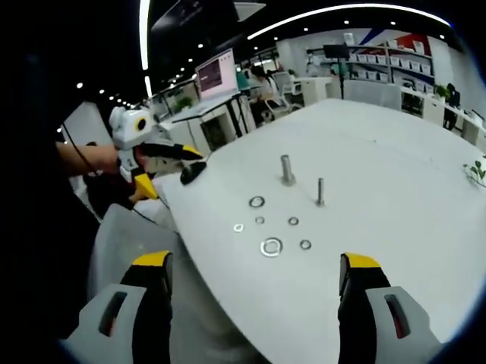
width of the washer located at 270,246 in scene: 0.03 m
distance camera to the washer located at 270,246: 0.25 m
